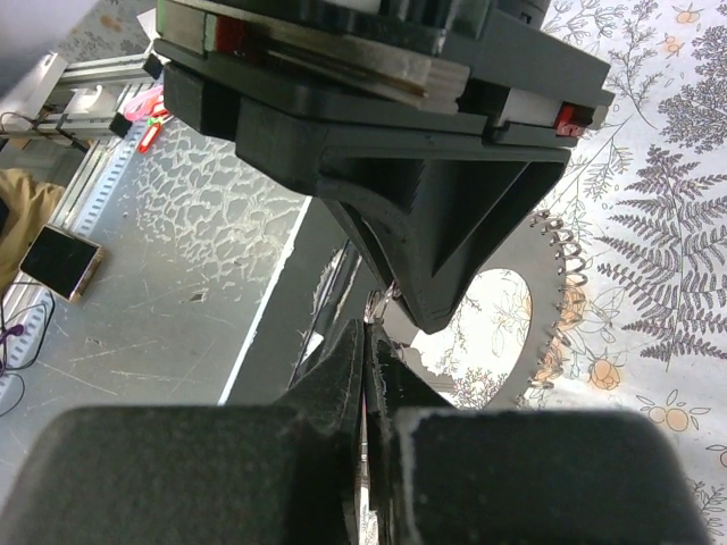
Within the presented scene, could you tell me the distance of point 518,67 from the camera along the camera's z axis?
0.082 metres

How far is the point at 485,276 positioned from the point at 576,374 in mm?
94

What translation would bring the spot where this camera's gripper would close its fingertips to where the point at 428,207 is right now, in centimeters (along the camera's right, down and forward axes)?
(1.8, -3.8, -2.3)

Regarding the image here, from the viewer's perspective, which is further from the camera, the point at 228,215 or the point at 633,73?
the point at 228,215

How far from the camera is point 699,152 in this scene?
1.005 feet

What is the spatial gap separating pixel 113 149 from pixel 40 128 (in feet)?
0.680

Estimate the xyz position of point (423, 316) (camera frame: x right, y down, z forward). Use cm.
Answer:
(2.0, 1.4, 15.8)

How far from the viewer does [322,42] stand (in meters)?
0.071

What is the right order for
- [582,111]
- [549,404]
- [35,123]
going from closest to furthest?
[582,111], [549,404], [35,123]

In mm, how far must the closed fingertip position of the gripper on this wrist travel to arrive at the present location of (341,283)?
244

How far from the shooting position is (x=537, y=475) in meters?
0.031

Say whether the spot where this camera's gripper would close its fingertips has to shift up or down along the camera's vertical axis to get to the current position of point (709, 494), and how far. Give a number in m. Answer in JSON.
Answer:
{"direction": "down", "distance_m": 0.100}

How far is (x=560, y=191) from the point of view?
339 millimetres

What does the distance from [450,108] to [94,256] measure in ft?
1.973

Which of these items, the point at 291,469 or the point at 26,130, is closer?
the point at 291,469

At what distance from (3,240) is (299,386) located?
1.021m

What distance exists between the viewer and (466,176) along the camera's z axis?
0.128m

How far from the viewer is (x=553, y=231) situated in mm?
198

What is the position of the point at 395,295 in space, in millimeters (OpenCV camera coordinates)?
(10, 6, 158)

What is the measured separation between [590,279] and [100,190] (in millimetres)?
637

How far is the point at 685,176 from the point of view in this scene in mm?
305

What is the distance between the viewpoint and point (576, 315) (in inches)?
11.90

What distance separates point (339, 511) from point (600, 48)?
0.431 meters

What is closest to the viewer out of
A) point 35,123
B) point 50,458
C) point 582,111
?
point 50,458

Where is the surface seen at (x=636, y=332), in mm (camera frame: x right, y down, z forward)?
(173, 35, 283)

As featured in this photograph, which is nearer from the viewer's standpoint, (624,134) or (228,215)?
(624,134)

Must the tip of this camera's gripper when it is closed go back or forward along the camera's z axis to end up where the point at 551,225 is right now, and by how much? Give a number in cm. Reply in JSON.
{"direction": "forward", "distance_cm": 5.0}
